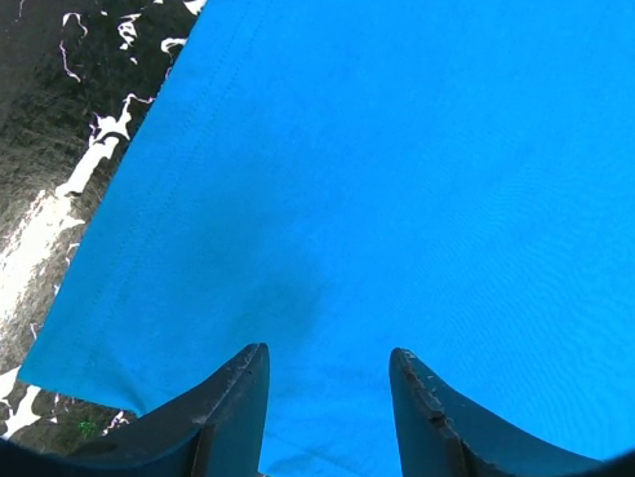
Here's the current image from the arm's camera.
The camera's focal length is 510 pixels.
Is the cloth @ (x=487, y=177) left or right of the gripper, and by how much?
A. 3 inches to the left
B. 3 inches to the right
B

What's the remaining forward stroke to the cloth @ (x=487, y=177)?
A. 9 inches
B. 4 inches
B

